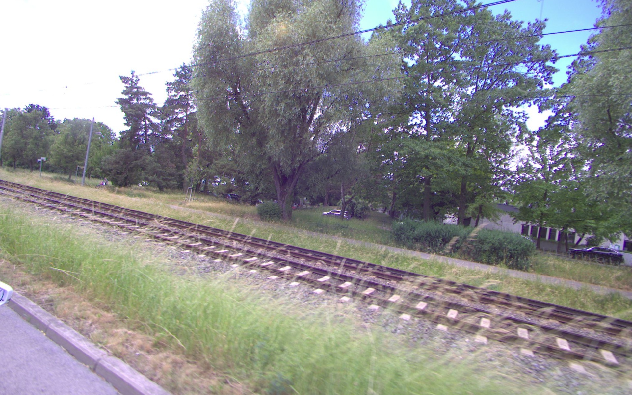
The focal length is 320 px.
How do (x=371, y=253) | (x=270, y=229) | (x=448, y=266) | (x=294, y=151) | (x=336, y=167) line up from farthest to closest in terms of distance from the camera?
(x=336, y=167)
(x=294, y=151)
(x=270, y=229)
(x=371, y=253)
(x=448, y=266)

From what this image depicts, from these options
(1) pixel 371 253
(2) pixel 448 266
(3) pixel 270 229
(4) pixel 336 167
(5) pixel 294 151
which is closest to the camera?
(2) pixel 448 266

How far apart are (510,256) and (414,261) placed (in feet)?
19.7

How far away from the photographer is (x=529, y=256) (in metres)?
17.0

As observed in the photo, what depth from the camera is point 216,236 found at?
1394 cm

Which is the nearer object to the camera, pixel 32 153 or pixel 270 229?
pixel 270 229

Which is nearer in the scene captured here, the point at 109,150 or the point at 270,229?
the point at 270,229

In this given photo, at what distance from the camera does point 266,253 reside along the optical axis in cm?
1120

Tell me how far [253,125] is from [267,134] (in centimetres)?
165

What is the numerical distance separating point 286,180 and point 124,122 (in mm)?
26534

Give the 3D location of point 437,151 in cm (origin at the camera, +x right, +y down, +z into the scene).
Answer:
(767, -338, 2081)

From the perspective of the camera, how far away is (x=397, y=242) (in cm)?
2047

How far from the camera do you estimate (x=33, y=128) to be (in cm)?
5564

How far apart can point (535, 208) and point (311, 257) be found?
117ft

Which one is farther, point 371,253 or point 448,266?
point 371,253

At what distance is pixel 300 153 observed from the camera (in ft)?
69.8

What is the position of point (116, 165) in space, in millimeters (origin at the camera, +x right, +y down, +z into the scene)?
(-23926, -4684, 38649)

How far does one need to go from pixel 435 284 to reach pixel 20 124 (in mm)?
69800

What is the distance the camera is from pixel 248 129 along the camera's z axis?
78.7ft

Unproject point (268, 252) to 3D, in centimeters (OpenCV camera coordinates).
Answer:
(-173, 156, 1139)

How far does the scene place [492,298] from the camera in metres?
9.58

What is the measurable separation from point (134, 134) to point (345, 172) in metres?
27.8

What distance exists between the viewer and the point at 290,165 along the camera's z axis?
22770 millimetres
